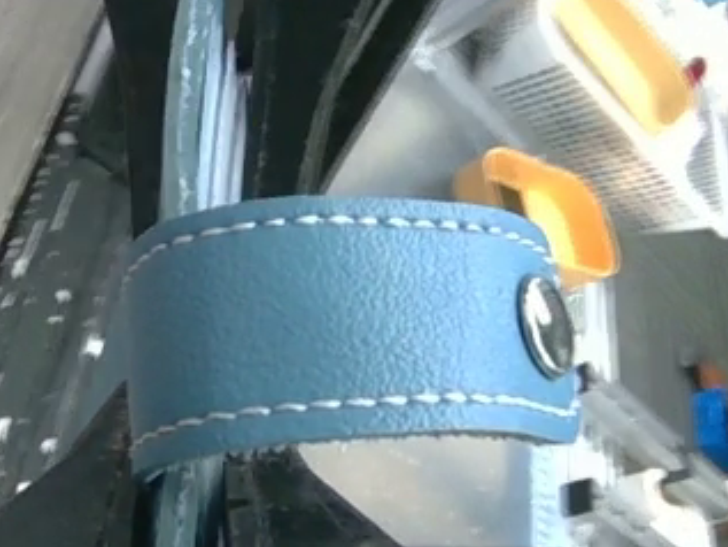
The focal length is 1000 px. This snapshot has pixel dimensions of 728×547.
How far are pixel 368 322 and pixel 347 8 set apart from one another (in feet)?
0.180

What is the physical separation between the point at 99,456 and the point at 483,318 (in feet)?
0.153

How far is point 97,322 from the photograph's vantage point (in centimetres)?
53.1

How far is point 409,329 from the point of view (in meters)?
0.083

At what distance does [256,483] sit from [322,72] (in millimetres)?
54

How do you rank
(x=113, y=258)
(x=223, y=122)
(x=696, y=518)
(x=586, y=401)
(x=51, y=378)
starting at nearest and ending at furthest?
(x=223, y=122)
(x=51, y=378)
(x=113, y=258)
(x=586, y=401)
(x=696, y=518)

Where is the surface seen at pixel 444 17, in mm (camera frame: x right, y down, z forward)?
(70, -237, 945)

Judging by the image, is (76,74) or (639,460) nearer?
(76,74)

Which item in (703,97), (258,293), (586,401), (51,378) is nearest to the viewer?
(258,293)

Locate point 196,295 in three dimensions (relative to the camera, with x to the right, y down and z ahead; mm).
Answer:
(-15, 2, 85)

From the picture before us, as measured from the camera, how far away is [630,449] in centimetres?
95.4

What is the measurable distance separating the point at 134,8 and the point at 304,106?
0.025 m

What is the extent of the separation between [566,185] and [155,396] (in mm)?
928

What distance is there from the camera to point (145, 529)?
0.095 m

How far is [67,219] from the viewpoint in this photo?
54.4 cm

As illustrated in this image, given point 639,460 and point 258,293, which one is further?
point 639,460

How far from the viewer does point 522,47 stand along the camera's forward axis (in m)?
0.980

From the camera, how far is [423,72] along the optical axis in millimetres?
948

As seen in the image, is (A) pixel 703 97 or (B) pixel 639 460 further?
(A) pixel 703 97

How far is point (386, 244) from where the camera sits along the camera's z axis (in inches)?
3.34

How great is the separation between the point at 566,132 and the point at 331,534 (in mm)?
980

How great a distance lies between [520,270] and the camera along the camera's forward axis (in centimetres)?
9.2

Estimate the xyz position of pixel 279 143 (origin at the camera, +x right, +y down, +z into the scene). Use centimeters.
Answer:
(-1.1, -1.7, 13.0)
